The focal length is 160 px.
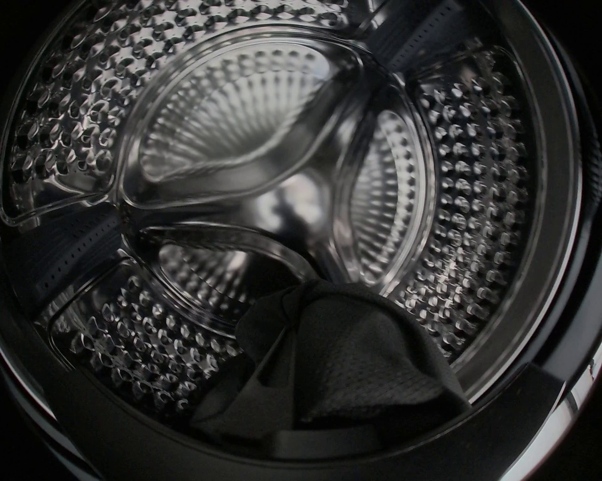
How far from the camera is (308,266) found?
20.6cm

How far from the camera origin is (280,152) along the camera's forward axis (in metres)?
0.158

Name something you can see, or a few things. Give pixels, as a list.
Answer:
- steel drum (283,157)
- black garment (341,367)
